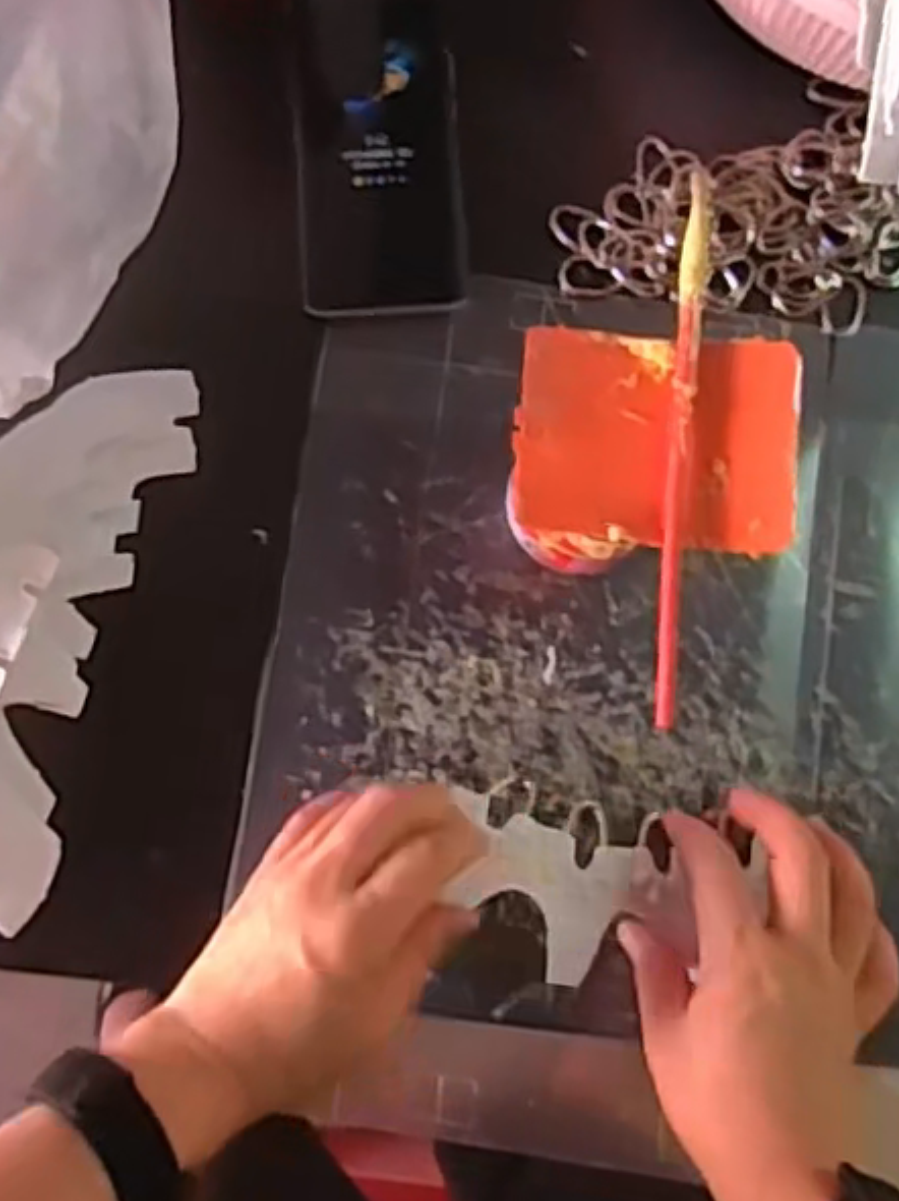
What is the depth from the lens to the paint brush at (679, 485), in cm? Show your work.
Edges: (700, 170), (658, 730)
True size across the view ≈ 20.4 cm
Size in pixels = √((700 − 658)² + (730 − 170)²) = 562 px
Focal length ≈ 1160 px
Distance from the camera = focal length × true size / size in pixels = 1160 × 20.4 / 562 = 42.1 cm
